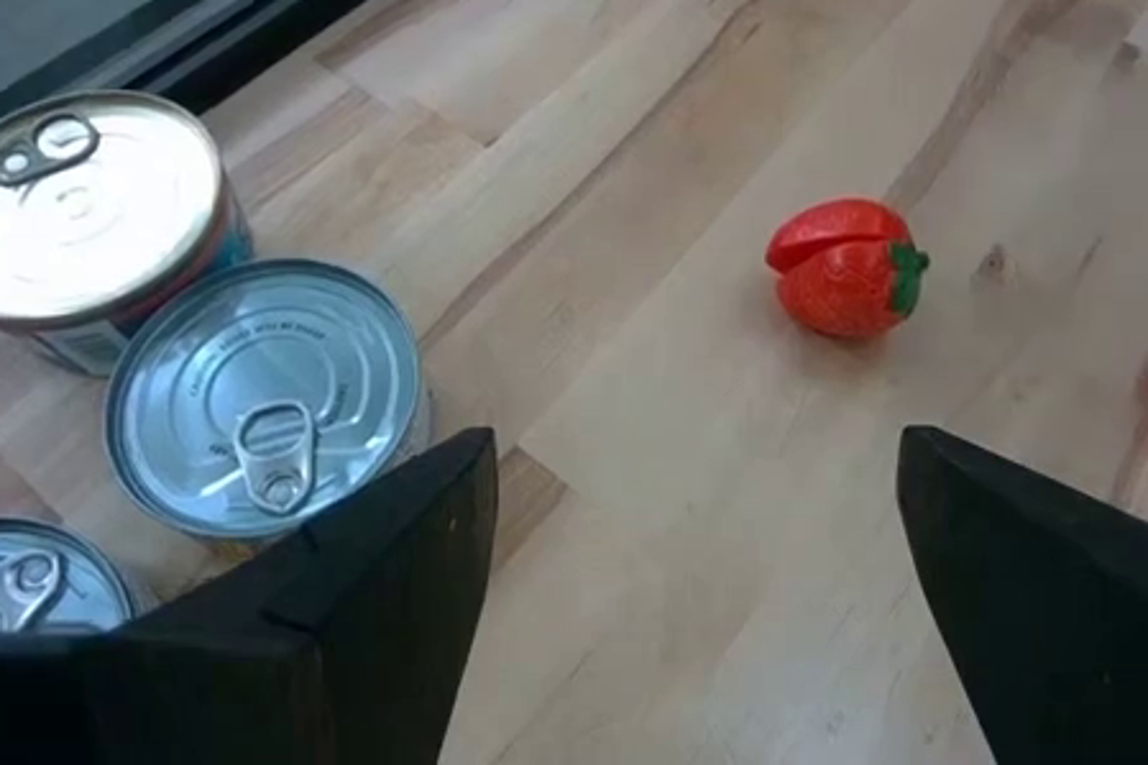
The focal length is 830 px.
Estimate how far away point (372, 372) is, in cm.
23.5
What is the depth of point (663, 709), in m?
0.225
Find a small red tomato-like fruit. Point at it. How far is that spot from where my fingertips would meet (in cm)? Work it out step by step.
Where the fingertips would meet: pixel (705, 457), depth ≈ 11.0 cm
Small red tomato-like fruit: pixel (845, 218), depth ≈ 26.6 cm
Forward = object depth - fingertip depth = 26.6 - 11.0 = 15.6 cm
Right of the fingertips ≈ 6.0 cm
Down from the fingertips ≈ -4.9 cm
Straight-line distance = √(forward² + right² + down²) = √(15.6² + 6.0² + (-4.9)²) = 17.4 cm
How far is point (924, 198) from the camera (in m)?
0.321
